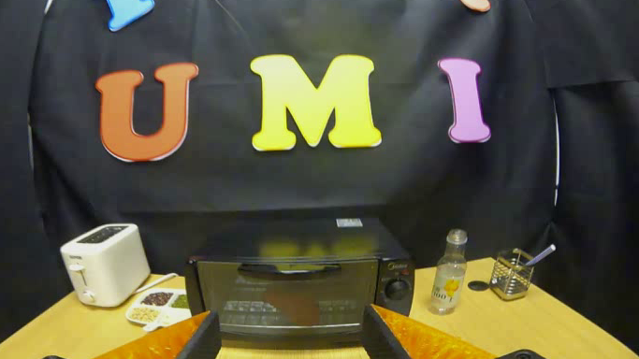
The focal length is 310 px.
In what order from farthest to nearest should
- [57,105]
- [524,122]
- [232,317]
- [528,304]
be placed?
[524,122]
[57,105]
[528,304]
[232,317]

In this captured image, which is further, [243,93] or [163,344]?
[243,93]

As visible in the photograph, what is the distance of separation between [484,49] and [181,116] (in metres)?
0.913

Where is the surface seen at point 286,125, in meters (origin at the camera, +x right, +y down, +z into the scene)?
(-0.080, -0.152, 0.728)

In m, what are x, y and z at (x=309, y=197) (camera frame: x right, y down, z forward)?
(-0.025, 0.051, 0.730)

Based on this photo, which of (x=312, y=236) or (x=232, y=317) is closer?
(x=232, y=317)

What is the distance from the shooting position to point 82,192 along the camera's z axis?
61.7cm

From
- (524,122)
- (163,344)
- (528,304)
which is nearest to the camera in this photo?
(163,344)

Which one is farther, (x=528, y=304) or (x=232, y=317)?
(x=528, y=304)

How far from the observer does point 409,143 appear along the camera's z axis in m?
0.759

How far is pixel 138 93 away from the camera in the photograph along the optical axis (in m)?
0.658

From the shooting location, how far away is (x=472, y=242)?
0.808m

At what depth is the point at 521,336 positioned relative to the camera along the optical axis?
360 millimetres

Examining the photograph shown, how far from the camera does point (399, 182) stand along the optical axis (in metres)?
0.762

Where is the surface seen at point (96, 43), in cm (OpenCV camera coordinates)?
(-63.8, -46.7, 60.6)

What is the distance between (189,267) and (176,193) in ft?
1.213

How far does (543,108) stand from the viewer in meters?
0.775

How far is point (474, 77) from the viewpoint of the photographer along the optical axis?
2.477 feet

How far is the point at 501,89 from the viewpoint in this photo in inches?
30.30

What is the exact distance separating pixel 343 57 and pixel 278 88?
199mm

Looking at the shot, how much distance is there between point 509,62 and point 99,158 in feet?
4.159

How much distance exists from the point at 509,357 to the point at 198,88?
0.800 metres

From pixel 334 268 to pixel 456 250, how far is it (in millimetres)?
234
